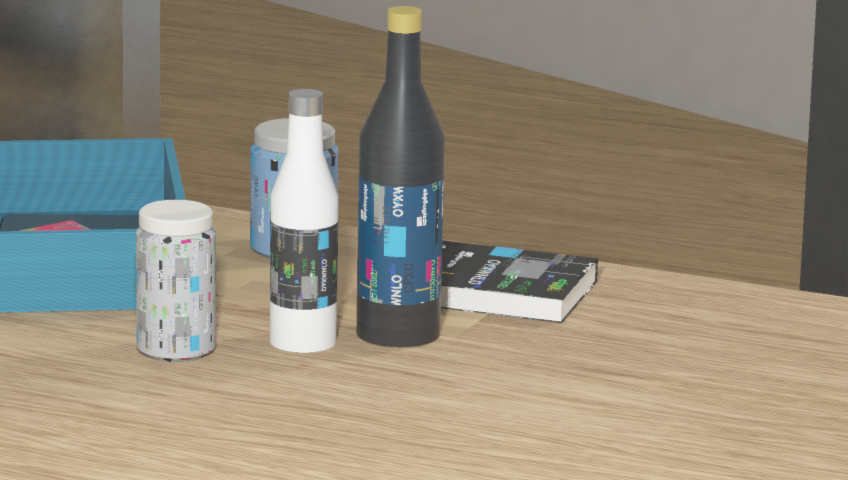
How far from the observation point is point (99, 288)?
3164 millimetres

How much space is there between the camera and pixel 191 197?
6384mm

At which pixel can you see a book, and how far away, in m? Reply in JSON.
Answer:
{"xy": [514, 281], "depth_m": 3.202}

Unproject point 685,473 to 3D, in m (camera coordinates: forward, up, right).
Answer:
(2.822, -0.191, 0.214)

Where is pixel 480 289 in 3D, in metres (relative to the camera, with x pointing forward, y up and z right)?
(3.178, -0.046, 0.052)

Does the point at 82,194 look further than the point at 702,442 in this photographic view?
Yes

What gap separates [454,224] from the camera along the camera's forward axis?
6263mm

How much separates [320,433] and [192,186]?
3.586m

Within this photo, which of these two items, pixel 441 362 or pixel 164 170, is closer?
pixel 441 362

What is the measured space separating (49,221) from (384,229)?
0.462 m

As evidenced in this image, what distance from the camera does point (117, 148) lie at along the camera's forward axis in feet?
11.246

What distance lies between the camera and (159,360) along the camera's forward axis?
119.99 inches

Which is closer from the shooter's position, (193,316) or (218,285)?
(193,316)

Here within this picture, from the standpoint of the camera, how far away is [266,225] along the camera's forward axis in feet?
10.849

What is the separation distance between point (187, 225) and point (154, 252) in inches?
1.50

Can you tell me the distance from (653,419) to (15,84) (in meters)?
2.010

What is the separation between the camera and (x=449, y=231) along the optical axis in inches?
244.98

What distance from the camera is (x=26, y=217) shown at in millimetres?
3393
